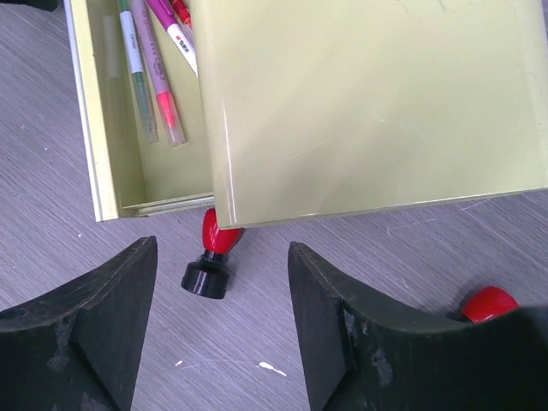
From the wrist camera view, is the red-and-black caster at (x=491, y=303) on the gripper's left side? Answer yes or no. no
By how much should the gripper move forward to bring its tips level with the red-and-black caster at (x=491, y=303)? around 0.052 metres
